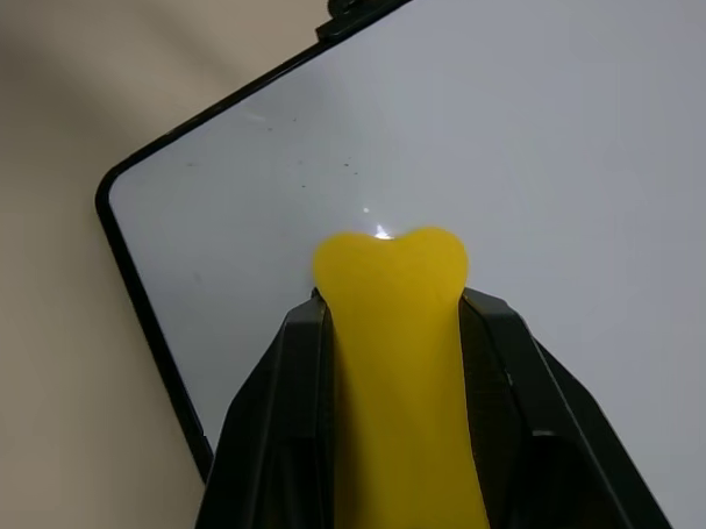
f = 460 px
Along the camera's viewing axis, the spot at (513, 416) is 6 centimetres out.
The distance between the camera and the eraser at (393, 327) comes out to 9 centimetres.
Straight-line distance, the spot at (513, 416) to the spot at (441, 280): 4 centimetres.
